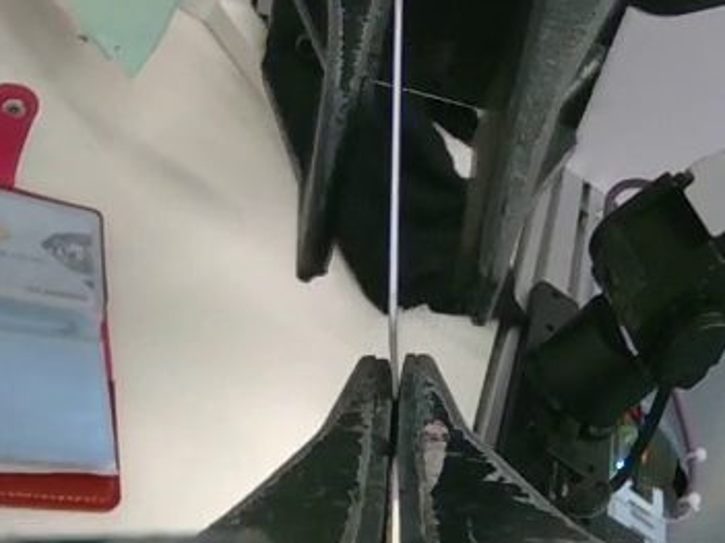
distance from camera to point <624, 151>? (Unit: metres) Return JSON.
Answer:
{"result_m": 0.780}
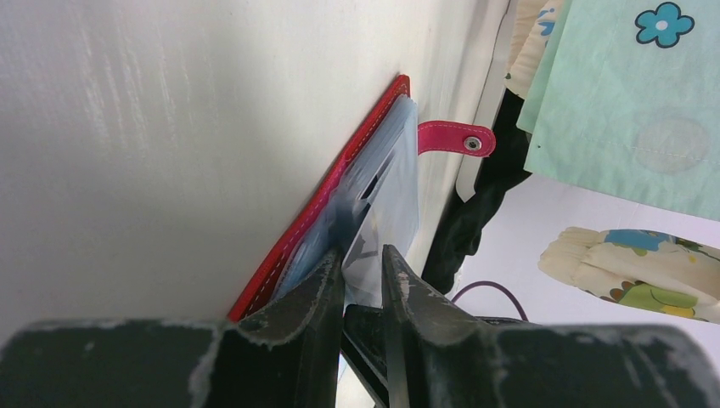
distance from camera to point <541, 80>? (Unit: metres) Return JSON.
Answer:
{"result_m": 0.227}
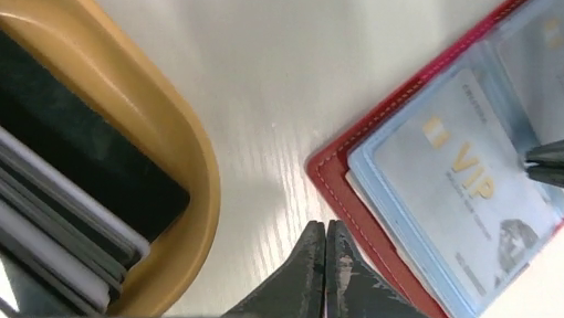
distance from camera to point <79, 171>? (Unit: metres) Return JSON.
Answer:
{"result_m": 0.142}
